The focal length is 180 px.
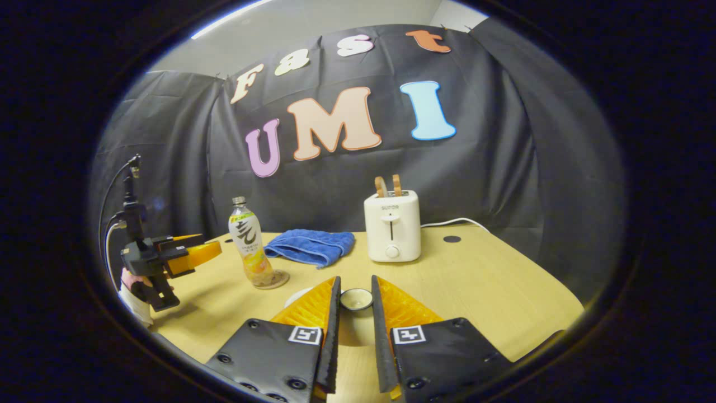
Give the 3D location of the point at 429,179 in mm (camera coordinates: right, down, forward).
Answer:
(266, -105, 617)

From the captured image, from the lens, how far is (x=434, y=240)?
1.712ft

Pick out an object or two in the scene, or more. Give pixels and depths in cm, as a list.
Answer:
- bottle (248,240): 30.0 cm

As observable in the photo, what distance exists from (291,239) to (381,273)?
29.5 cm

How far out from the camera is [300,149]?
2.476ft

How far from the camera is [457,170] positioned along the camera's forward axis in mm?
563

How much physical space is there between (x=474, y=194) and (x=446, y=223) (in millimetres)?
163

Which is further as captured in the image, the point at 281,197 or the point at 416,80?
the point at 281,197

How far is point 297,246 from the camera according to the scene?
0.484m

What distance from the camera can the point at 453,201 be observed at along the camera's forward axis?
0.597 meters

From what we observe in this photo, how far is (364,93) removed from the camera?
0.654 meters

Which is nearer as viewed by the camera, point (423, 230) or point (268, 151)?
point (423, 230)

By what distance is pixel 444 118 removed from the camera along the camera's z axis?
1.837 feet

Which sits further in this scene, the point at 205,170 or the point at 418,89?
the point at 205,170

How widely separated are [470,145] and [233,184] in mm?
1156

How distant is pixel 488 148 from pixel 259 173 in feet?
3.349

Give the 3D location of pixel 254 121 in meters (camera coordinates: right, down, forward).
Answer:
(-0.559, -0.523, 0.776)

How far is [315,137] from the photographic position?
73.7 centimetres
